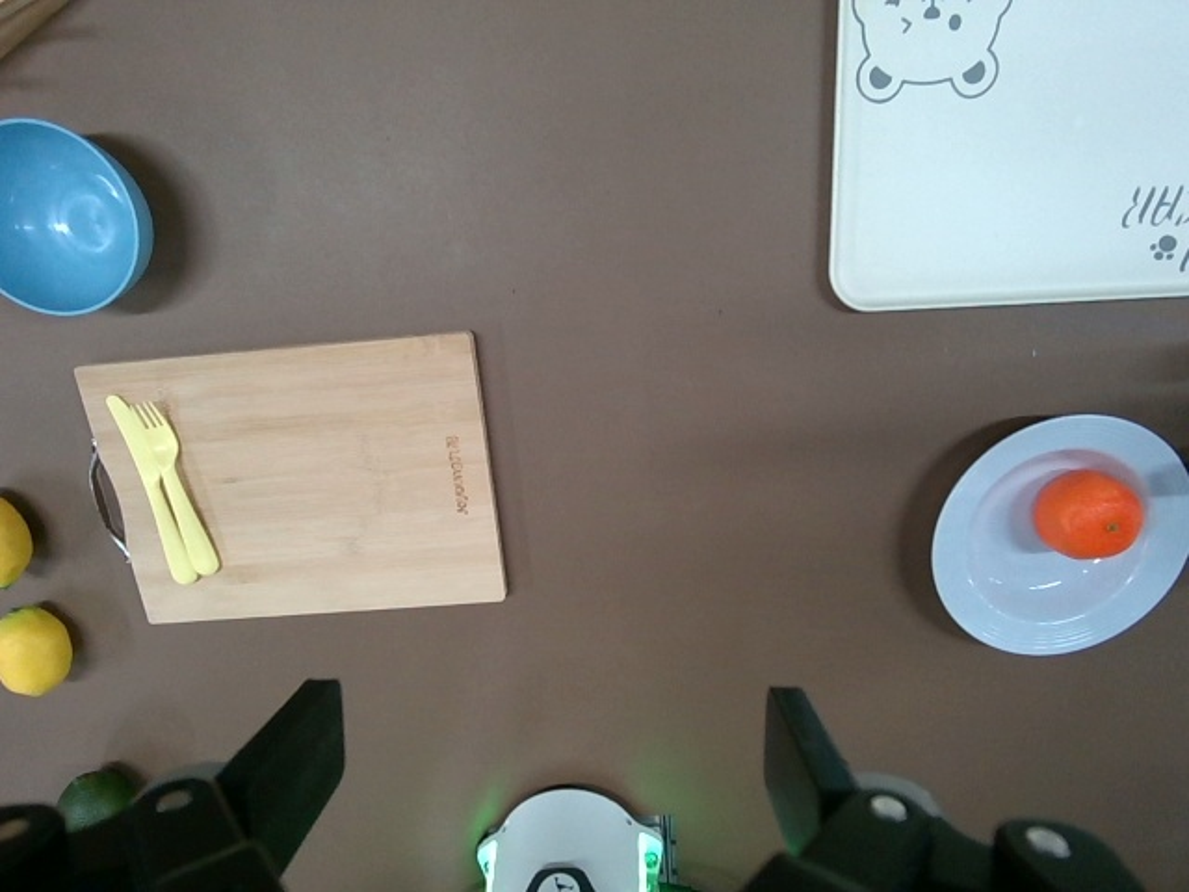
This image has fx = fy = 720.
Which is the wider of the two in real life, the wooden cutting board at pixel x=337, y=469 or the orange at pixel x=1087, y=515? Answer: The wooden cutting board
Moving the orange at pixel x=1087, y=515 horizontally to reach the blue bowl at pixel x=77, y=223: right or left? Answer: Left
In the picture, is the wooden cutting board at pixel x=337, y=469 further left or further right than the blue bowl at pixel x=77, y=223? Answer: Right
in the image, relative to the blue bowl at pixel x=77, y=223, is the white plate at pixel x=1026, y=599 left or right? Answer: Right
